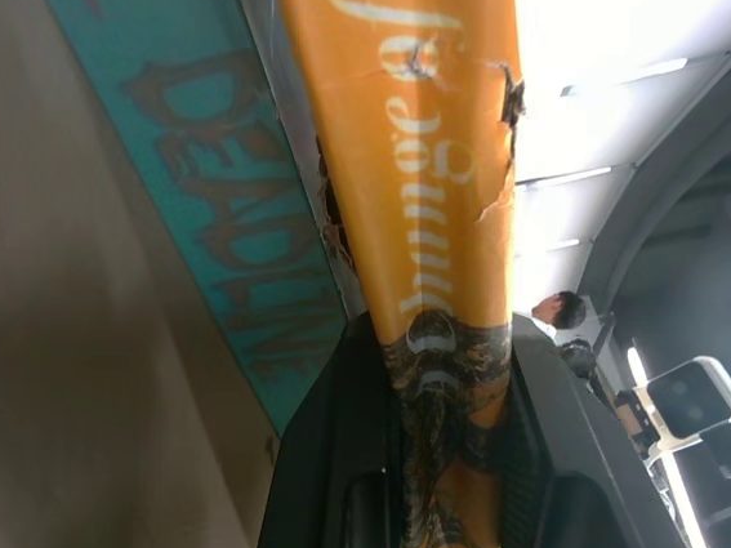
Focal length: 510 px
**please estimate depth for pixel [377, 277]**
6.1 cm

**Which is nearest the camera out of pixel [325, 317] and pixel [448, 277]?**
Pixel [448, 277]

**Estimate depth: pixel [12, 206].**
7.5 cm

**Can you tell how far pixel [557, 396] is from the camera?**
6.2 cm

**In three-dimensional space, how far apart are pixel [448, 277] and pixel [223, 266]?**
5.8 cm

**Depth check: which is nearer the camera, pixel [223, 266] or pixel [76, 522]?**
Pixel [76, 522]

